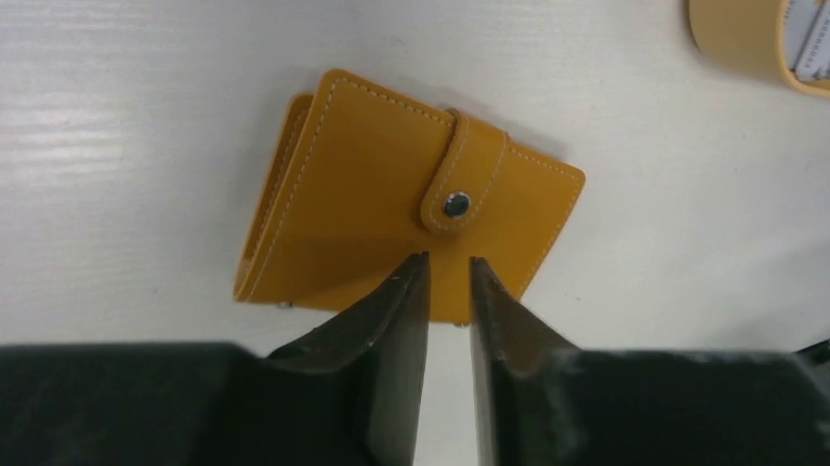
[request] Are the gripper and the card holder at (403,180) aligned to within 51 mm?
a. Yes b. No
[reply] a
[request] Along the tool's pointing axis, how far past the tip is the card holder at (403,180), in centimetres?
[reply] 1.7 cm
